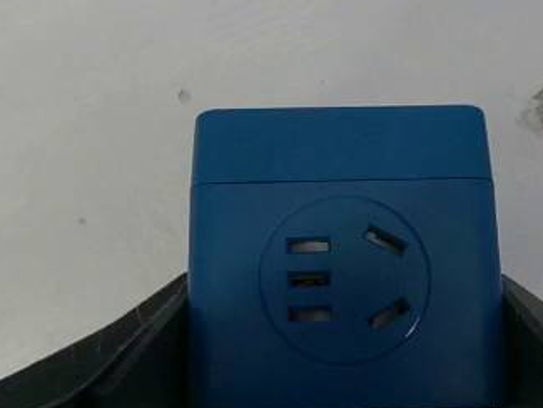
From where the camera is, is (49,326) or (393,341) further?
(49,326)

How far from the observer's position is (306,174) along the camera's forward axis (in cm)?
12.0

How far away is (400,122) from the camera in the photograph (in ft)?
0.40

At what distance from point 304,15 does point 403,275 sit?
14.2 centimetres

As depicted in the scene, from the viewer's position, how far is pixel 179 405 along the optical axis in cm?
12.1

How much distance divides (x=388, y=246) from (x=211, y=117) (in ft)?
0.13

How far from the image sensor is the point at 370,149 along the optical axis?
12.0 cm

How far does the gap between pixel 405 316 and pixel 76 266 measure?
0.480ft

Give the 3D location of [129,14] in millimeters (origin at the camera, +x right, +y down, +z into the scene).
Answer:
(-49, -67, 240)

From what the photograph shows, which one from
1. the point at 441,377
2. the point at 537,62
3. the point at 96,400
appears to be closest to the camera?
the point at 96,400

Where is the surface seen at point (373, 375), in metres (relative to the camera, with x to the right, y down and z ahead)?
(0.018, 0.030, 0.113)

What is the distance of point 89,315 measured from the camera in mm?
227

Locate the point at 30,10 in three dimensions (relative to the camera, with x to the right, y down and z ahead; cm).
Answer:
(-8.4, -6.8, 24.4)

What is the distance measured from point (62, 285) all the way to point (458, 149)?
156mm

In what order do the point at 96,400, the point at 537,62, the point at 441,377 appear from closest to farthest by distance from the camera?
the point at 96,400 < the point at 441,377 < the point at 537,62

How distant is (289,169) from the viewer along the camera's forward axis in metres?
0.12

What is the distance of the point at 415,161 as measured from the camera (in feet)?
0.39

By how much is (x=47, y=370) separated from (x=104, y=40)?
167 mm

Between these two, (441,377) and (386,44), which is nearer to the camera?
(441,377)

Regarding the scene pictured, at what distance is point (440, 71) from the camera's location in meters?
0.23

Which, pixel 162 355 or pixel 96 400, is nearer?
pixel 96 400

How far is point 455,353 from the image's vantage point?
0.368 feet
